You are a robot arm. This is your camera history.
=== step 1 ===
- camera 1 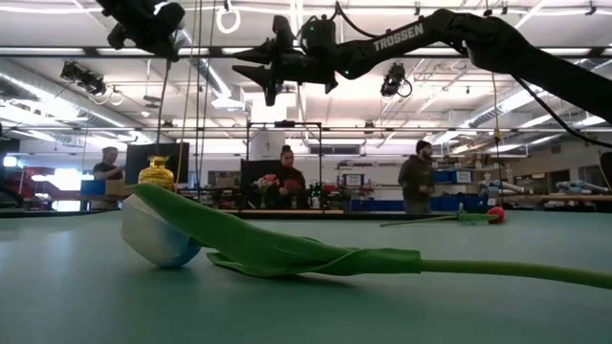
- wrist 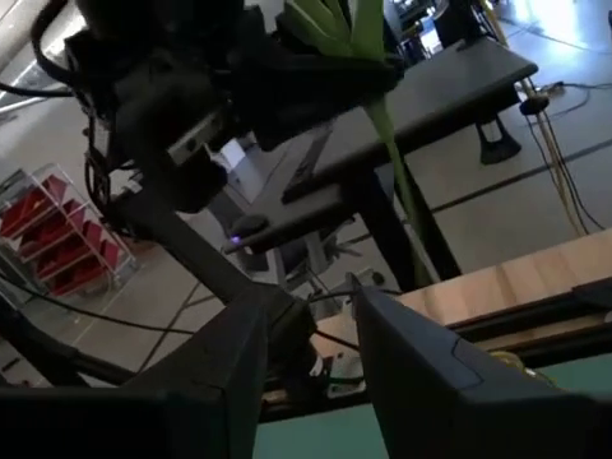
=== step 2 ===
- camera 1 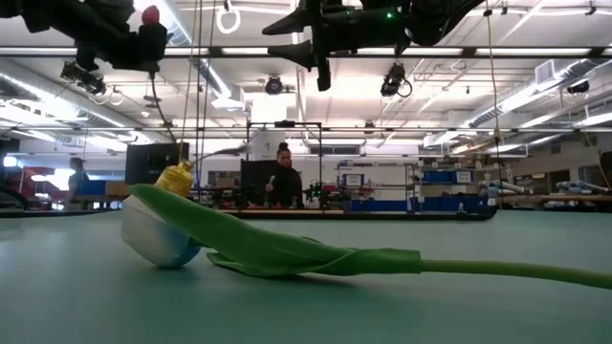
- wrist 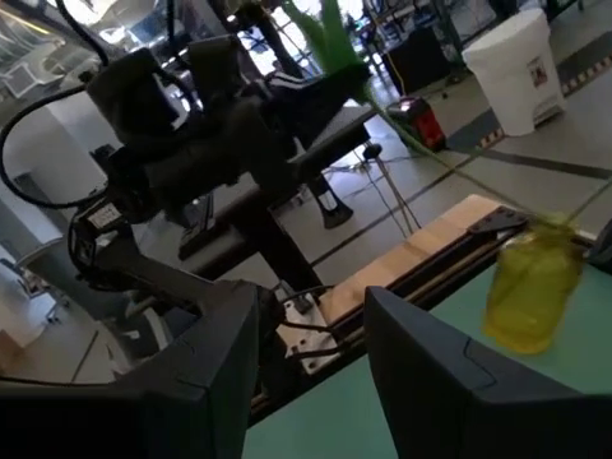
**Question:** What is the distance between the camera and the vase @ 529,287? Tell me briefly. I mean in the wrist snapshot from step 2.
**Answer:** The camera is separated from the vase @ 529,287 by 14.9 inches.

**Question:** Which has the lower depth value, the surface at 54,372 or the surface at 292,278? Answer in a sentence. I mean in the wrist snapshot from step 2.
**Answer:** Looking at the surface at 54,372 and the surface at 292,278, the camera sits closer to the surface at 292,278.

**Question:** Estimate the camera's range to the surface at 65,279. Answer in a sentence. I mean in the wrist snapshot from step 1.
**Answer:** From where the picture was taken, the surface at 65,279 is about 188.7 inches away.

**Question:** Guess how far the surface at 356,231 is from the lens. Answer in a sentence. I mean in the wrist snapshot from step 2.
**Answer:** The distance from the camera to the surface at 356,231 is 110.0 inches.

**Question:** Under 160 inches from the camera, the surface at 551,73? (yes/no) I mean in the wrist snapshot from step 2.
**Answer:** Yes.

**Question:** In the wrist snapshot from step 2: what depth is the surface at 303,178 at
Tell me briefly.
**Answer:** The surface at 303,178 sits 38.0 inches from the camera.

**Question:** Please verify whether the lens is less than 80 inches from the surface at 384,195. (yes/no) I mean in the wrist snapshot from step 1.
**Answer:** Yes.

